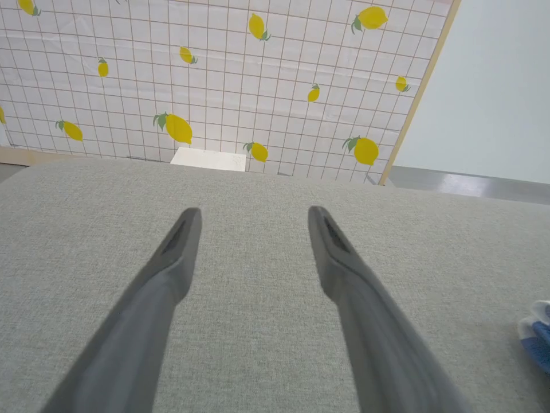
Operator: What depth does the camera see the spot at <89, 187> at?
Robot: 299 mm
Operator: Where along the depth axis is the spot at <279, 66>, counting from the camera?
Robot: 730 mm
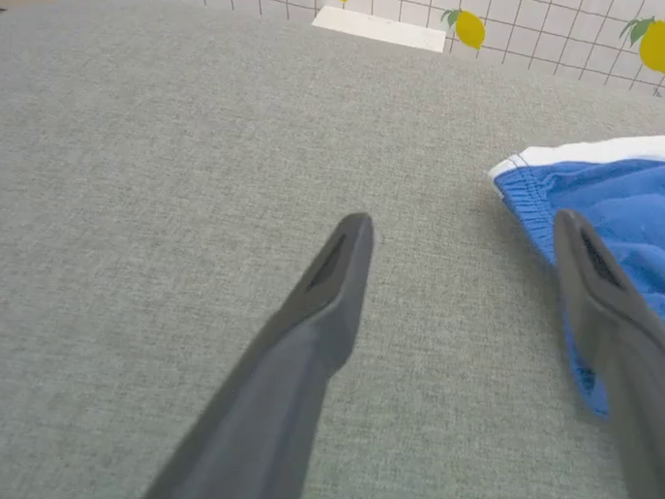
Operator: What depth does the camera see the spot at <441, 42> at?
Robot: 736 mm
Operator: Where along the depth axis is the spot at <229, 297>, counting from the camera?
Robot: 184 mm
